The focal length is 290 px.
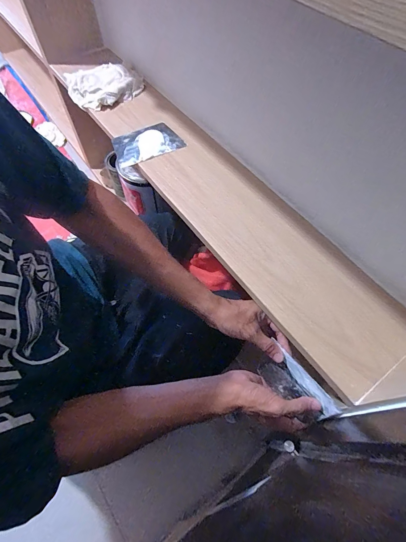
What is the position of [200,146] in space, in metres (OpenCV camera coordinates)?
(-0.006, -0.253, 0.583)

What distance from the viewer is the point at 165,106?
63.9cm

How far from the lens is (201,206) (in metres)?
0.505

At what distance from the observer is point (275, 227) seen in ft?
1.582

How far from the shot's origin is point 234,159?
56.4 cm

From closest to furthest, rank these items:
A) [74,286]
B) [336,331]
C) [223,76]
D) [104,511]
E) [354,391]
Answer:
[354,391] < [336,331] < [223,76] < [74,286] < [104,511]

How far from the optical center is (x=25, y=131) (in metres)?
0.305

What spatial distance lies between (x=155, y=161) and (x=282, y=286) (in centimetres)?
34.2

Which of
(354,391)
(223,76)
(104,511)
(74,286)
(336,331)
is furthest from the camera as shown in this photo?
(104,511)

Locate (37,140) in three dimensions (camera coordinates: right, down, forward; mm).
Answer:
(-183, -144, 317)

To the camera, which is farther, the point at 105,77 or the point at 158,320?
the point at 105,77

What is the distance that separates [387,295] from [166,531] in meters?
0.616

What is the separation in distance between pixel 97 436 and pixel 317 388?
299 mm

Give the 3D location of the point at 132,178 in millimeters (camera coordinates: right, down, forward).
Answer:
(-176, -231, 720)

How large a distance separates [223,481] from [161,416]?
14.30 inches

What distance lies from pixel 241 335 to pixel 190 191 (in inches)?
10.65

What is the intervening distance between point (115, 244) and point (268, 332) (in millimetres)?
262

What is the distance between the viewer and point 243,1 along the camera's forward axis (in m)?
0.337

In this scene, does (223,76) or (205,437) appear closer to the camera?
(223,76)

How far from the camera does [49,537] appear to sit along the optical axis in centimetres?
62.6

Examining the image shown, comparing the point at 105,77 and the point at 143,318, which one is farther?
the point at 105,77

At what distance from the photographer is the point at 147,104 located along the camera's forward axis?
0.645 meters

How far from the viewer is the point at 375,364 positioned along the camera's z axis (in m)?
0.371
